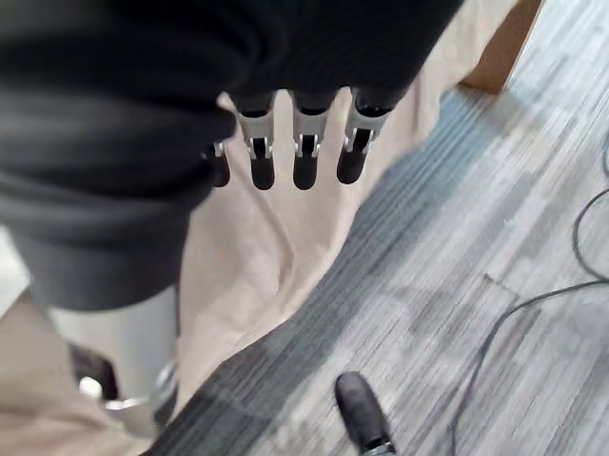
Operator: What is the true 3D distance from the spot at (307,386) to the spot at (356,390) (mm)? Digits only.
Robot: 108
Operator: What's the distance to the spot at (480,420) from the camera position (mm)? Digits only.
Robot: 509
Operator: I want to know how far the spot at (307,386) is from the camera. (Unit: mm) Digits only.
Robot: 565
Operator: Am I right that the spot at (204,180) is closer to the camera than the spot at (481,435), or not? (Y/N)
Robot: Y
Operator: the depth at the spot at (278,66) (mm)? Digits only.
Robot: 69
Operator: Estimate how far from the lens the spot at (116,401) is. (Unit: mm) Digits only.
Robot: 86
Operator: the depth at the spot at (356,390) (mm)? Digits only.
Robot: 495
